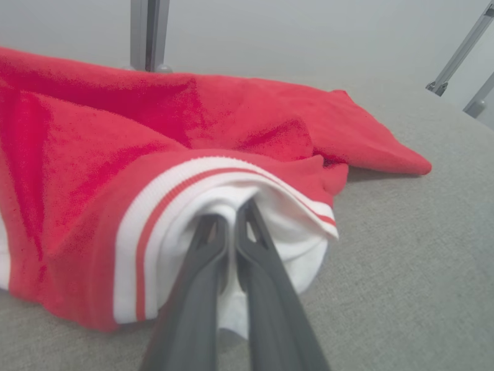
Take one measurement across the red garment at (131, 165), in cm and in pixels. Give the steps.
Physical span ≈ 11.2 cm
Endpoints: (110, 329), (143, 72)
Span in pixels = √((143 - 110)² + (329 - 72)²) = 259 px
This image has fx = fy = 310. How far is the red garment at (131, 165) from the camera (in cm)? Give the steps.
Distance = focal length × physical span / span in pixels = 310 × 11.2 / 259 = 13.4 cm
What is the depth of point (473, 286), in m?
0.213
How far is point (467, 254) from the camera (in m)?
0.233
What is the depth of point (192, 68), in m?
0.665
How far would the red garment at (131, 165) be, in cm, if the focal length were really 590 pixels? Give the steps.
Distance = focal length × physical span / span in pixels = 590 × 11.2 / 259 = 25.5 cm
